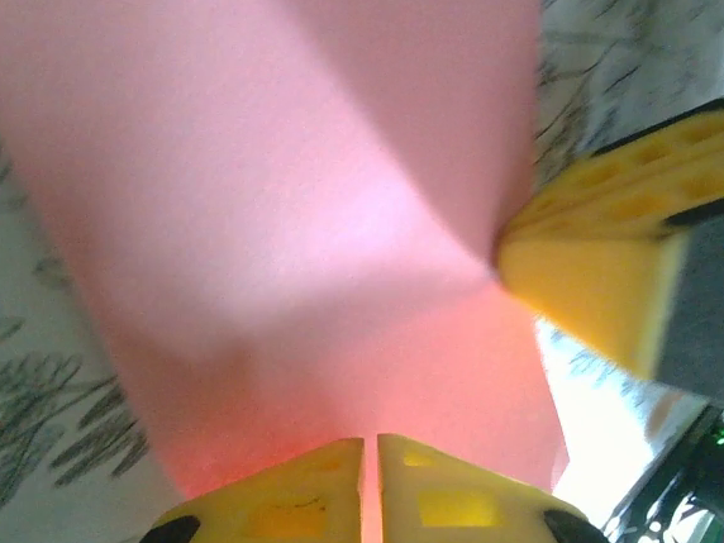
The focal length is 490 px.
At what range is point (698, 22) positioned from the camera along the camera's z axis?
0.491 ft

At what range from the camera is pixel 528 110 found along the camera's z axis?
11.0 cm

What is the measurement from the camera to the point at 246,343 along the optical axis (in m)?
0.08

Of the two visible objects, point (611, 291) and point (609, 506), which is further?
point (609, 506)

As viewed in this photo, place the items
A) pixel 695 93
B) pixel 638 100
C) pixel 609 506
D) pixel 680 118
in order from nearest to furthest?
pixel 680 118, pixel 638 100, pixel 695 93, pixel 609 506

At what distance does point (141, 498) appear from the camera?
3.06 inches

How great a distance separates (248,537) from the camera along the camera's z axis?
2.32 inches

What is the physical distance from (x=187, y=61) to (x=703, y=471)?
1.432 ft

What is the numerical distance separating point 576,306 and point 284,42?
0.08 meters

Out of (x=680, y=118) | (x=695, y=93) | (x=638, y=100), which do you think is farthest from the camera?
(x=695, y=93)

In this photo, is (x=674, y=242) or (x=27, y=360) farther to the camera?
(x=674, y=242)

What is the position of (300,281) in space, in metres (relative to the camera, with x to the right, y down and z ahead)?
(-0.010, 0.002, 0.084)

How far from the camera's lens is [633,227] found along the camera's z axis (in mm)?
93

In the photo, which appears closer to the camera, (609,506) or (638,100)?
(638,100)

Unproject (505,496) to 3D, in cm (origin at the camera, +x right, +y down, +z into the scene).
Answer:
(2.0, 3.1, 6.6)

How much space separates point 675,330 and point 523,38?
2.58 inches

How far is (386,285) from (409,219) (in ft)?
0.04

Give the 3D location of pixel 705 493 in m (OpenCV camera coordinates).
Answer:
(0.253, 0.163, 0.357)

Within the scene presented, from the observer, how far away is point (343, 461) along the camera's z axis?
0.262ft

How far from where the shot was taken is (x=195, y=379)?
0.08 m

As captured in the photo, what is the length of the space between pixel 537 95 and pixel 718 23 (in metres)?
0.10

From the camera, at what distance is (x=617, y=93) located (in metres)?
0.13

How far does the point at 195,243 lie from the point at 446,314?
64 mm
